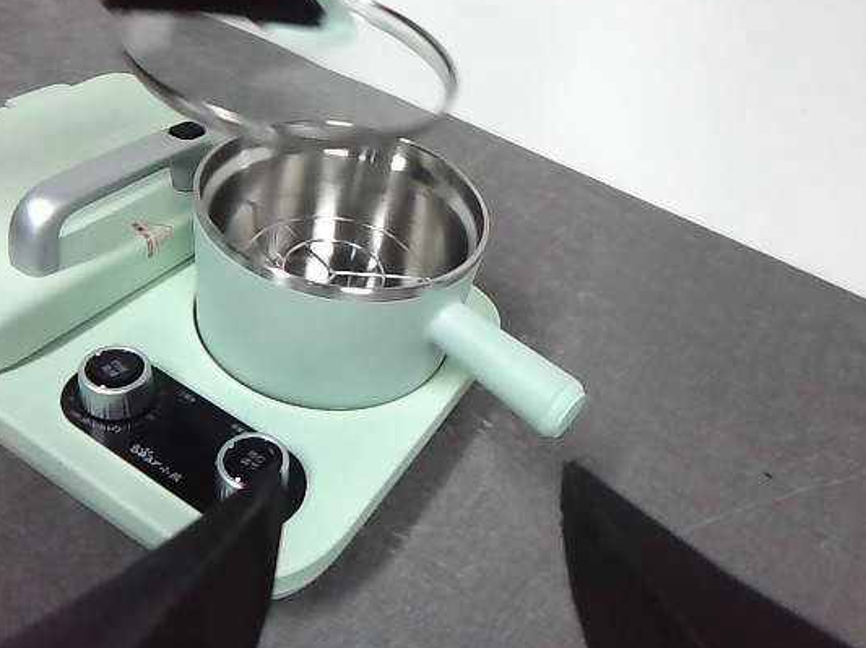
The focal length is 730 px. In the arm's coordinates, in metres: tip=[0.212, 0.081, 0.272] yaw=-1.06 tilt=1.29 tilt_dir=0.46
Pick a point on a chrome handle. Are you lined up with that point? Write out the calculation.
Chrome handle: pixel (177, 146)
Going straight down, the gripper lands: below the image
Offset right in the image ≈ -0.124 m
Offset up in the image ≈ 0.313 m
Image right, in the arm's axes = (cos(yaw), sin(yaw)) = (cos(-1.06), sin(-1.06)) = (0.489, -0.872)
Image up, in the arm's axes = (-sin(yaw), cos(yaw)) = (0.872, 0.489)
Move = offset right * image right + offset up * image up = -0.124 * (0.489, -0.872) + 0.313 * (0.872, 0.489) = (0.212, 0.261) m
New position = tip + move = (0.212, 0.081) + (0.212, 0.261) = (0.424, 0.342) m
Distance to move = sqrt(0.212^2 + 0.261^2) = 0.336 m
Lined up (within 0.02 m)? 0.336 >= 0.02, so no
